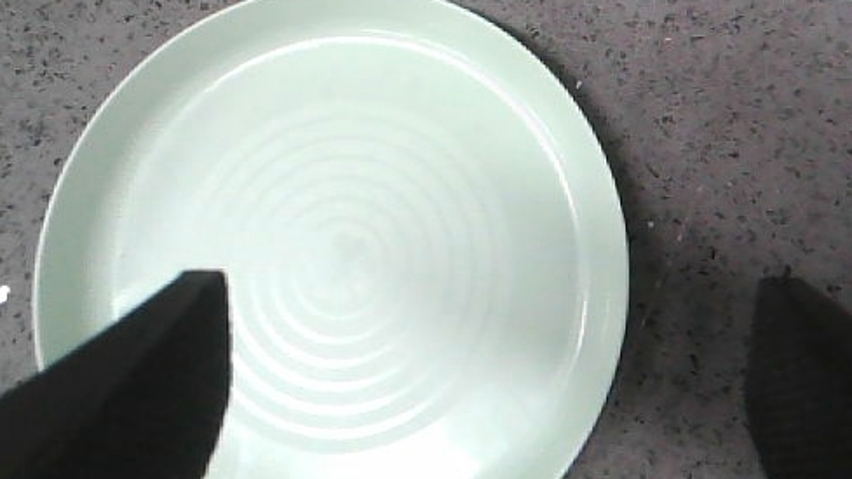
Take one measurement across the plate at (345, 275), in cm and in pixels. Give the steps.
True size ≈ 18.6 cm
Endpoints: (33, 275), (629, 275)
Apparent size = 629 − 33 = 596 px
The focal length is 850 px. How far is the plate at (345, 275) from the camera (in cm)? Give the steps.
Depth = focal length × true size ÷ apparent size = 850 × 18.6 ÷ 596 = 26.5 cm
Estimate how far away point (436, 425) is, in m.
0.271
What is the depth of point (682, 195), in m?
0.287
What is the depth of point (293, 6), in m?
0.298
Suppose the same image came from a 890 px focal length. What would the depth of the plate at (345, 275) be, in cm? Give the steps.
Depth = focal length × true size ÷ apparent size = 890 × 18.6 ÷ 596 = 27.8 cm
